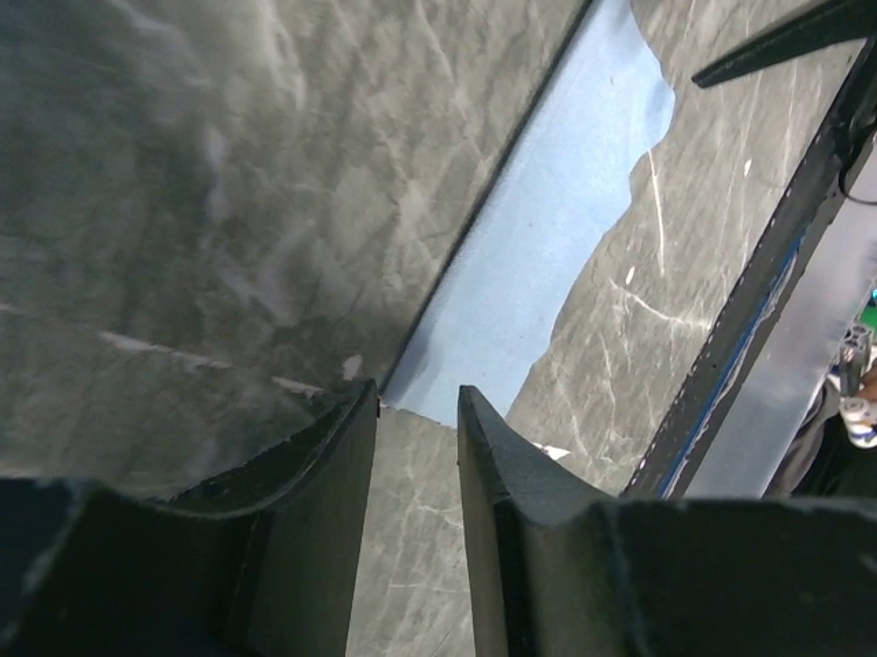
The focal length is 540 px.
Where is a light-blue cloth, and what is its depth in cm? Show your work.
Location: (562, 192)
Edge pixels: (438, 421), (643, 43)
Size in the image = √((643 - 438)² + (421 - 43)²) = 430 px
Actual size ≈ 14.3 cm
Depth = focal length · actual size / size in the image = 540 · 14.3 / 430 = 18.0 cm
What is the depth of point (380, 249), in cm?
13.7
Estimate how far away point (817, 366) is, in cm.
64.9
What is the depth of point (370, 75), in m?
0.12
